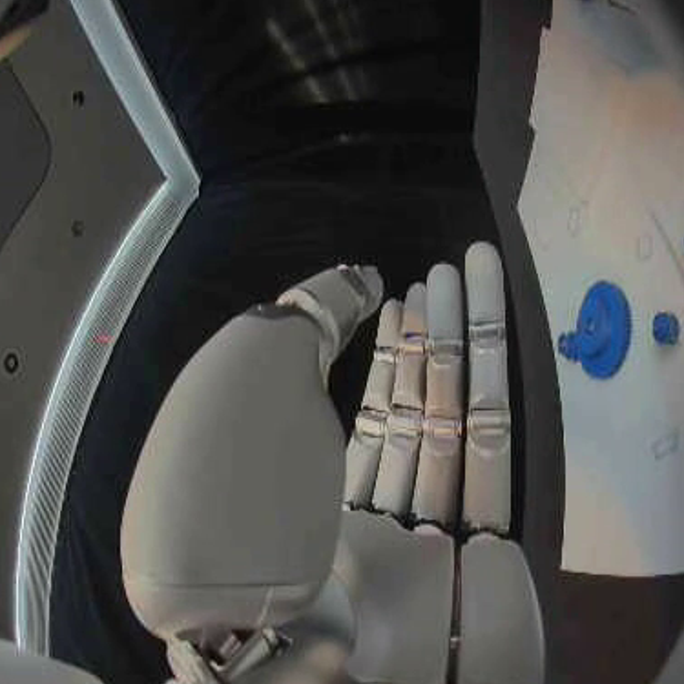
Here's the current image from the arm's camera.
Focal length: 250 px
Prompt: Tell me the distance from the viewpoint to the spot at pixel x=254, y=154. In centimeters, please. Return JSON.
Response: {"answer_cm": 130.0}

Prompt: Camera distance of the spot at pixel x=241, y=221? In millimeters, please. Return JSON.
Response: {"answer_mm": 1071}

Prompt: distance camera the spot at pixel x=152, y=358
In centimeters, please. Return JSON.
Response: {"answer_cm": 84.8}

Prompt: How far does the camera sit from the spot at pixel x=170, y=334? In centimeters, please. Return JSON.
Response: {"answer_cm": 87.3}

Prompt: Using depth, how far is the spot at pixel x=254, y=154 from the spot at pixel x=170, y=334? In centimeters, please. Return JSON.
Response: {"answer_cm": 101.2}

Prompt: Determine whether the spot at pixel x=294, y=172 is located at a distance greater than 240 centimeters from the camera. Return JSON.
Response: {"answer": false}

